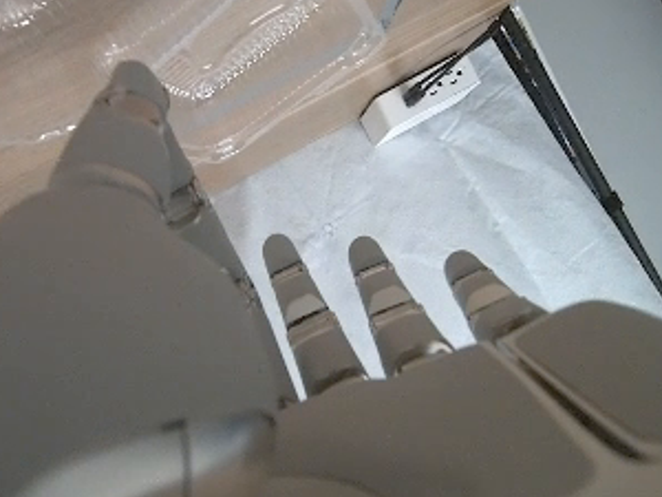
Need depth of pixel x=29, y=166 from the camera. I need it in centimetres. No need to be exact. 28 cm
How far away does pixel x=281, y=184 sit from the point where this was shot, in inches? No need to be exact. 25 in
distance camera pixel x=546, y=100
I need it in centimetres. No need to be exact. 76 cm
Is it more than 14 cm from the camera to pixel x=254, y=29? Yes
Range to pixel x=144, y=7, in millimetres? 219 mm
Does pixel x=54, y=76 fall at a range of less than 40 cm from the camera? Yes
